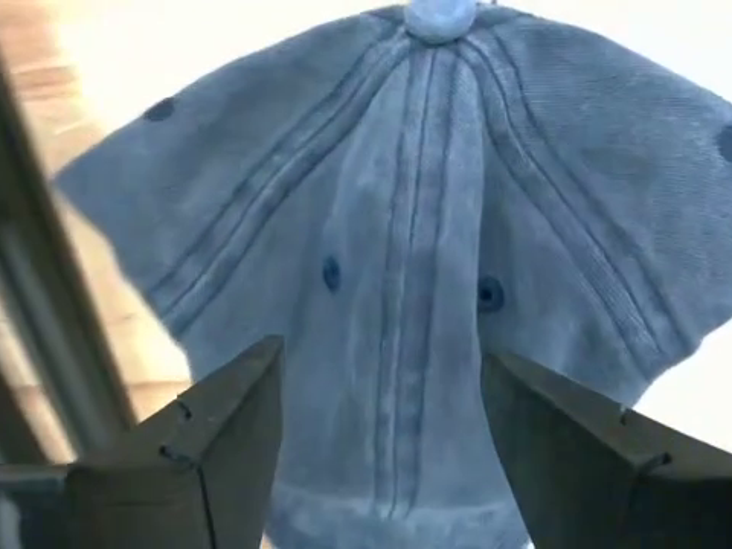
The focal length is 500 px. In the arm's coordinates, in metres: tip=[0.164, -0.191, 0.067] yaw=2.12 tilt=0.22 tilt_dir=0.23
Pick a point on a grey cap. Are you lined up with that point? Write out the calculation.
Grey cap: at (415, 195)
Where the gripper would land: (384, 293)
Gap right in the image ≈ 0.007 m
Gap up in the image ≈ 0.024 m
Image right, in the arm's axes = (cos(yaw), sin(yaw)) = (cos(2.12), sin(2.12)) = (-0.522, 0.853)
Image up, in the arm's axes = (-sin(yaw), cos(yaw)) = (-0.853, -0.522)
Move = gap right · image right + gap up · image up = 0.007 · (-0.522, 0.853) + 0.024 · (-0.853, -0.522) = (-0.024, -0.007) m
Target = tip + move = (0.164, -0.191) + (-0.024, -0.007) = (0.140, -0.198) m
Distance to move = √((-0.024)² + (-0.007)²) = 0.025 m
Lined up (within 0.02 m)? 0.025 ≥ 0.02, so no
